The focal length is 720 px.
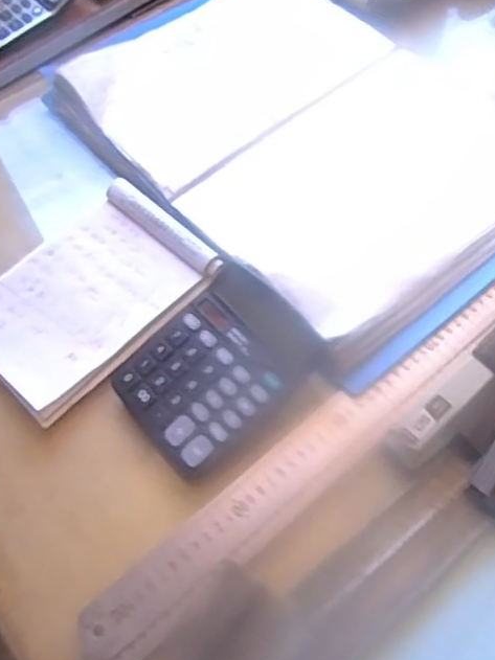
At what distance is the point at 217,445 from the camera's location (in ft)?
1.816

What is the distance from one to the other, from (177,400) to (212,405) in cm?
2.8

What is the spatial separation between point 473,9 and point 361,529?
0.629 m

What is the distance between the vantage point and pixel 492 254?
61.6 centimetres

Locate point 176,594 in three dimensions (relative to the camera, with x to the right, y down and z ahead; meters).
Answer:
(-0.049, 0.183, 0.519)

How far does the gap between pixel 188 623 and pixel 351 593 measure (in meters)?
0.113

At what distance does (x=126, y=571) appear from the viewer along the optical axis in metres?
0.538

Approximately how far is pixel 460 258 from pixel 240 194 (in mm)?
212

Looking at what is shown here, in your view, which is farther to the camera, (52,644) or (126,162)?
(126,162)

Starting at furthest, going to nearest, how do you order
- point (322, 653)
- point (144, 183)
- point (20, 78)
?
point (20, 78), point (144, 183), point (322, 653)

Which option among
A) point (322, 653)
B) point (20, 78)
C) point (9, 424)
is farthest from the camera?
point (20, 78)

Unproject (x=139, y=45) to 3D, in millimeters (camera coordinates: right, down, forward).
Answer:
(-121, -319, 786)

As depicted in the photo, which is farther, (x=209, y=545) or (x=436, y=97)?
(x=436, y=97)

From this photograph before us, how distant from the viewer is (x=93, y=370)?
1.970 feet

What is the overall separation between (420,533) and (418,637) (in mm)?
65

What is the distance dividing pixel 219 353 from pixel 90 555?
178 millimetres

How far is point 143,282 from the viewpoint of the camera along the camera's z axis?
638 mm

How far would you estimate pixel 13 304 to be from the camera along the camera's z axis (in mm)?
635

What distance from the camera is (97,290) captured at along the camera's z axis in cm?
64.0

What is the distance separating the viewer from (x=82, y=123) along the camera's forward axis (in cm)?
73.8

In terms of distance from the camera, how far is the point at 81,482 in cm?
57.1

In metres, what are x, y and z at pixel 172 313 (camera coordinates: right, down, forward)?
(-0.064, -0.015, 0.615)

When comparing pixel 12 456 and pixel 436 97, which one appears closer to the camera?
pixel 12 456
